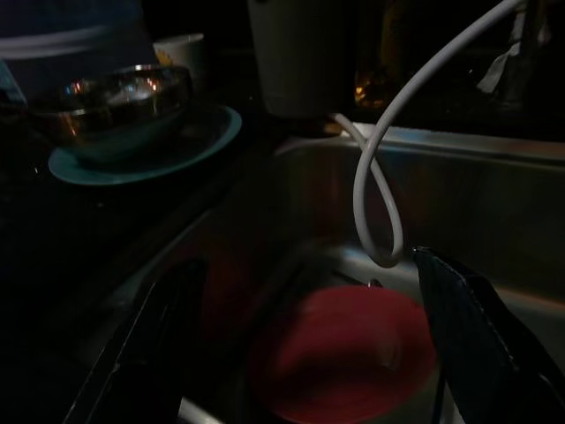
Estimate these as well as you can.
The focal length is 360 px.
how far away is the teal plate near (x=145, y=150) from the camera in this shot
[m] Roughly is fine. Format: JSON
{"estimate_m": 0.36}

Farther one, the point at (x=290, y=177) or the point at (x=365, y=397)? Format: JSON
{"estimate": "point at (x=290, y=177)"}

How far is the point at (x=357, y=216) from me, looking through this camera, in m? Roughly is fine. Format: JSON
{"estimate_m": 0.31}

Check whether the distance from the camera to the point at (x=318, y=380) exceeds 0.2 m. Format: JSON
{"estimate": true}

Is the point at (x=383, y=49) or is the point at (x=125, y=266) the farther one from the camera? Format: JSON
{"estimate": "point at (x=383, y=49)"}

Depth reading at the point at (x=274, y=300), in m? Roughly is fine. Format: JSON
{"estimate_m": 0.45}

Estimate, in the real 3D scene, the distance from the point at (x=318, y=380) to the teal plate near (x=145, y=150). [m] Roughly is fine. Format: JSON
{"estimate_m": 0.29}

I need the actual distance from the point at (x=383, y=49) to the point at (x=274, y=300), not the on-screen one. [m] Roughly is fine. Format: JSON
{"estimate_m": 0.32}

